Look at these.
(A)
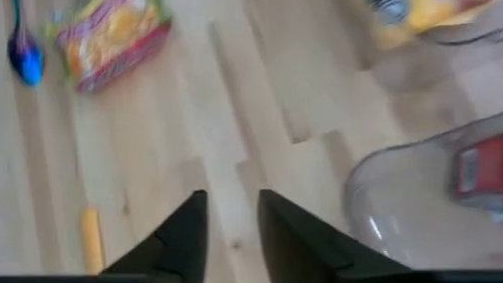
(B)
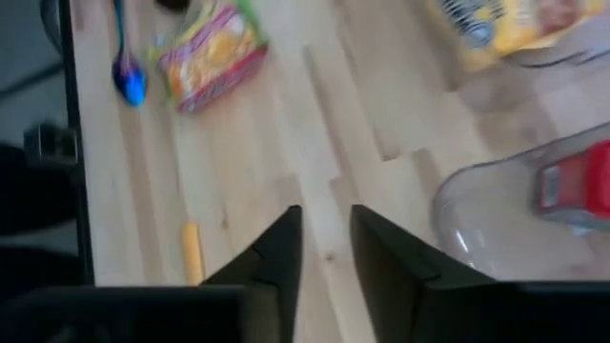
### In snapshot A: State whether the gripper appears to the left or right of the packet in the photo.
right

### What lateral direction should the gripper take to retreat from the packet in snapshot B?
right

